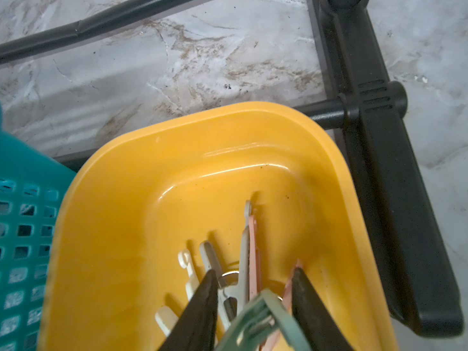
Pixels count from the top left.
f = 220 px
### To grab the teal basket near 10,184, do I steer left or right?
left

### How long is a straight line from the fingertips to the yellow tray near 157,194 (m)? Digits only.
0.12

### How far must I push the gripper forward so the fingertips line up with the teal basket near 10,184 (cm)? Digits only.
3

